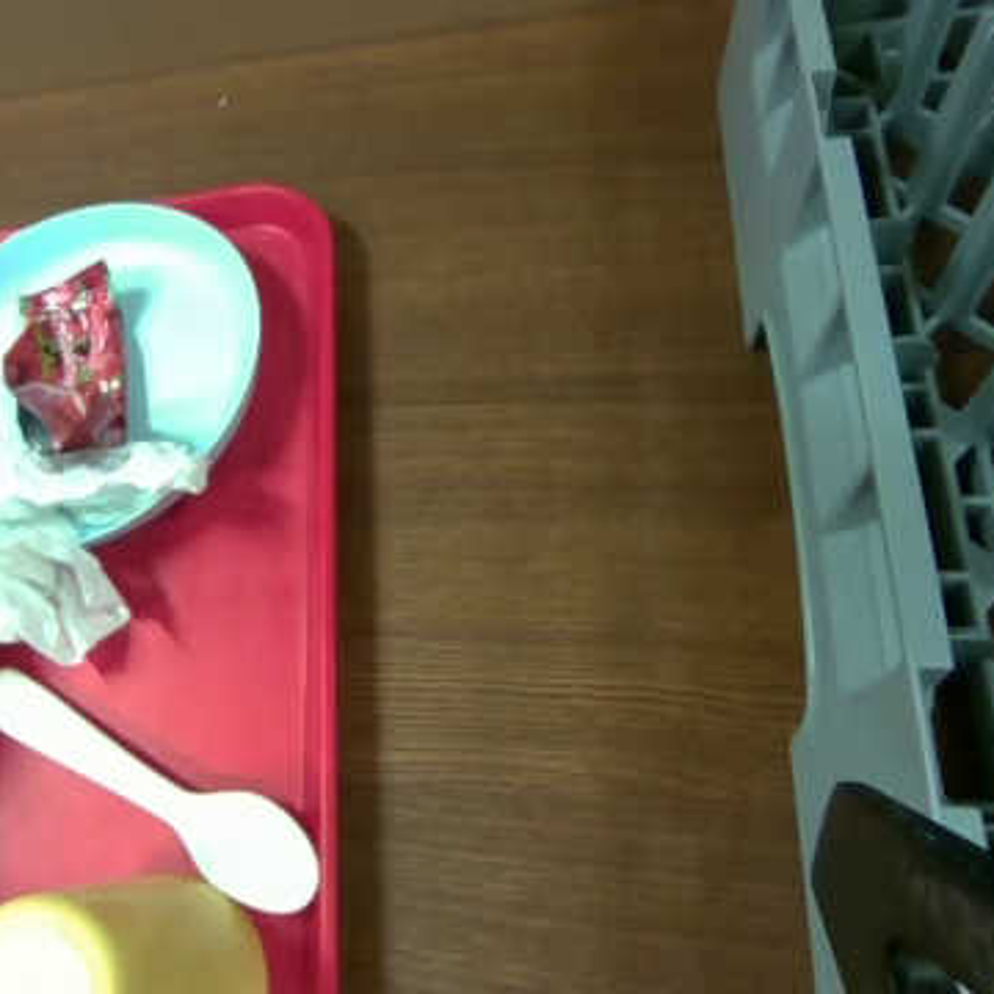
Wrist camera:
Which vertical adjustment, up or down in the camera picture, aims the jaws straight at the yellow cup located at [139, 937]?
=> down
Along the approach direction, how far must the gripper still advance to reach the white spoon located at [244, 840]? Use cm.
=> 15.1
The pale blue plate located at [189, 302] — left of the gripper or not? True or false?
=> True
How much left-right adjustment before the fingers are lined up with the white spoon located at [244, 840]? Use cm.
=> 4.8 to the left
